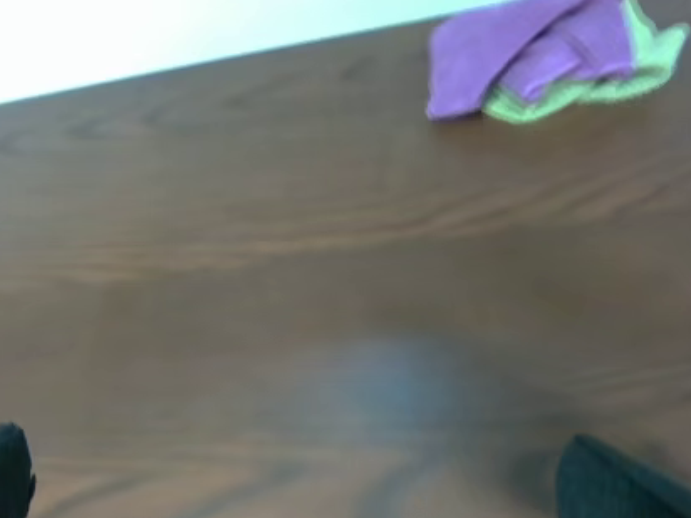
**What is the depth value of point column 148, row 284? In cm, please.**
47.0 cm

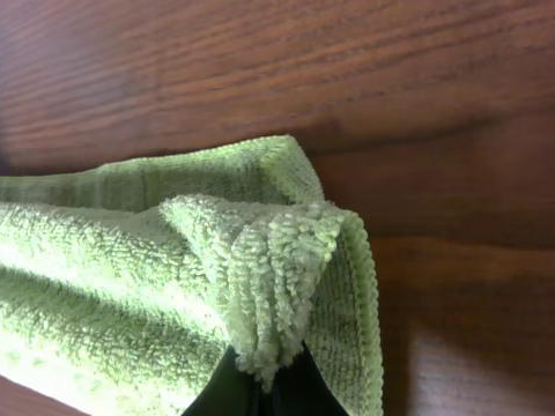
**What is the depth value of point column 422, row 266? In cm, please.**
11.7 cm

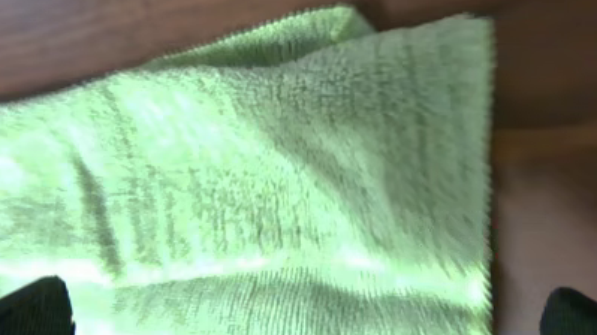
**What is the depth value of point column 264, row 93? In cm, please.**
14.8 cm

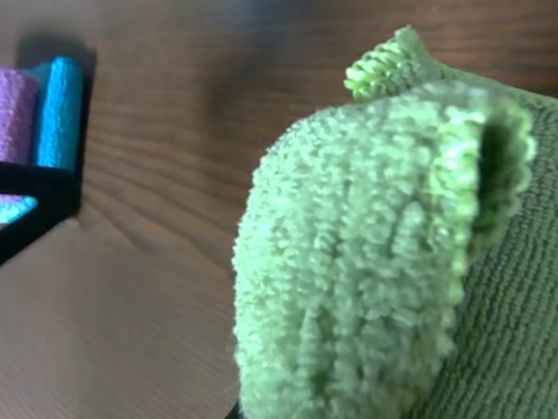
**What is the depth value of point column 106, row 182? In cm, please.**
32.4 cm

